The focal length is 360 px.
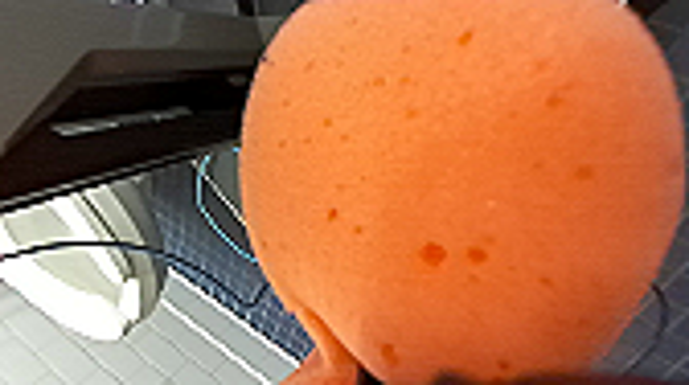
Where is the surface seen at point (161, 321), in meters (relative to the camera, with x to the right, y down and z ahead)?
(-0.557, 0.406, 1.149)

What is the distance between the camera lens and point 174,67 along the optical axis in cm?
19.9

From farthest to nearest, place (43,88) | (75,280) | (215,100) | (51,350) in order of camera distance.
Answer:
(51,350)
(75,280)
(215,100)
(43,88)

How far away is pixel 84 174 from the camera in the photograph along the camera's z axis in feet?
0.51

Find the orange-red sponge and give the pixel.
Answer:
(461, 186)

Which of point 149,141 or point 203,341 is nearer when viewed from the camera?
point 149,141

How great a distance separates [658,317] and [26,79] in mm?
738

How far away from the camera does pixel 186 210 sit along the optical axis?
3.686 ft

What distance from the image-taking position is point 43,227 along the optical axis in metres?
0.77

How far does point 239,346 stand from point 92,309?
55.0 centimetres

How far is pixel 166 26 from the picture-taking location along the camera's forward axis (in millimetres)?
199

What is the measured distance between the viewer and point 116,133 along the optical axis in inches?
6.79

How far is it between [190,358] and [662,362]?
3.606ft

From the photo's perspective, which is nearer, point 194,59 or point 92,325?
point 194,59

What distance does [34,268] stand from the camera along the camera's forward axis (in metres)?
0.74

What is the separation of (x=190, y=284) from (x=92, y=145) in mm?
1237

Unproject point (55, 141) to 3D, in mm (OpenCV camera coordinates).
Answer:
(-118, -23, 150)

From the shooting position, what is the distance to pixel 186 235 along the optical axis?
117.3 cm
